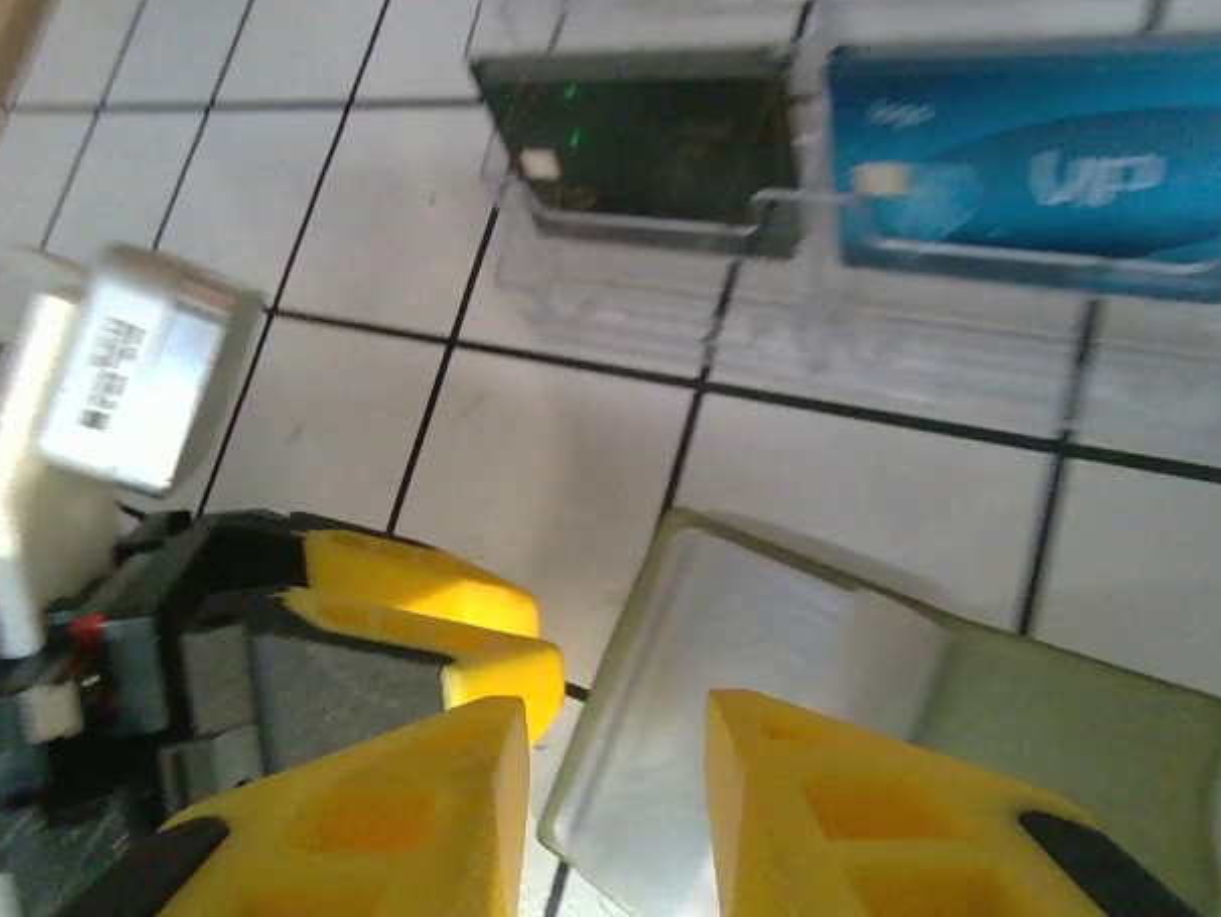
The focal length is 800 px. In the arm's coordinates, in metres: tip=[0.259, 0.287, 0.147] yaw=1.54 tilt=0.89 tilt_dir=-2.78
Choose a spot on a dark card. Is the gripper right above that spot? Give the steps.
Dark card: at (647, 142)
Spot straight below the gripper: (828, 724)
Error right in the picture ≈ -0.018 m
Error up in the picture ≈ 0.145 m
Picture right, in the arm's axes = (cos(yaw), sin(yaw)) = (cos(1.54), sin(1.54)) = (0.031, 1.000)
Picture up, in the arm's axes = (-sin(yaw), cos(yaw)) = (-1.000, 0.031)
Move = error right × picture right + error up × picture up = -0.018 × (0.031, 1.000) + 0.145 × (-1.000, 0.031) = (-0.146, -0.014) m
Goal = tip + move = (0.259, 0.287) + (-0.146, -0.014) = (0.113, 0.273) m
Distance to move = √((-0.146)² + (-0.014)²) = 0.147 m
Lined up (within 0.02 m)? 0.147 ≥ 0.02, so no
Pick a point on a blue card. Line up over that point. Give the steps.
Blue card: at (1030, 180)
Spot straight below the gripper: (828, 724)
Error right in the picture ≈ 0.066 m
Error up in the picture ≈ 0.110 m
Picture right, in the arm's axes = (cos(yaw), sin(yaw)) = (cos(1.54), sin(1.54)) = (0.031, 1.000)
Picture up, in the arm's axes = (-sin(yaw), cos(yaw)) = (-1.000, 0.031)
Move = error right × picture right + error up × picture up = 0.066 × (0.031, 1.000) + 0.110 × (-1.000, 0.031) = (-0.108, 0.069) m
Goal = tip + move = (0.259, 0.287) + (-0.108, 0.069) = (0.151, 0.356) m
Distance to move = √((-0.108)² + 0.069²) = 0.128 m
Lined up already (within 0.02 m)? 0.128 ≥ 0.02, so no
